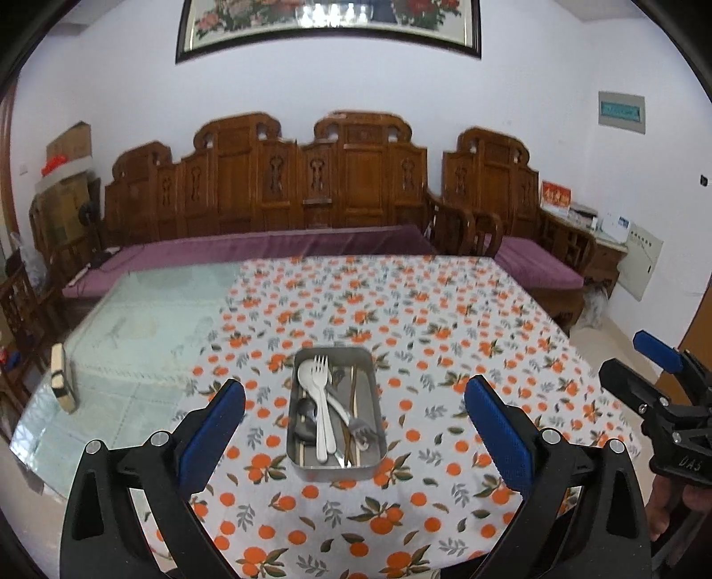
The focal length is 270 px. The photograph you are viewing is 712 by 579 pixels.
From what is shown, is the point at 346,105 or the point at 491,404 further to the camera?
the point at 346,105

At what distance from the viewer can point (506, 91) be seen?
1.111 meters

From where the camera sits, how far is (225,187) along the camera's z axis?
129.2cm

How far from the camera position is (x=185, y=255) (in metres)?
1.150

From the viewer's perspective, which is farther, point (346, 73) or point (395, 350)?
point (346, 73)

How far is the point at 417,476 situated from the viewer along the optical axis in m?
0.305

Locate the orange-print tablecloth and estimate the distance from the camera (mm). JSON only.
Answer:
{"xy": [445, 339], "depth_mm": 540}

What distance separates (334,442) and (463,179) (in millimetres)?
1524

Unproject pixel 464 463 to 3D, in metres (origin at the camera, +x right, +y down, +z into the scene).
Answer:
(0.153, 0.226, 0.316)

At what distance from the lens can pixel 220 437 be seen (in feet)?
0.277

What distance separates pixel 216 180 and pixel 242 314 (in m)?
1.110

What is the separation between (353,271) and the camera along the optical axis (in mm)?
774

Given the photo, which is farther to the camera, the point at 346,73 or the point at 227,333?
the point at 346,73

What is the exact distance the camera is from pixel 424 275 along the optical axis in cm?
76.3

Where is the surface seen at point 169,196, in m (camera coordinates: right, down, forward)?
(-1.103, -0.634, 1.260)

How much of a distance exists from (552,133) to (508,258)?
3.712ft

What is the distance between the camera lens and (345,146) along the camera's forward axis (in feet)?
4.193

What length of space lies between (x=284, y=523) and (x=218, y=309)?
0.502 metres
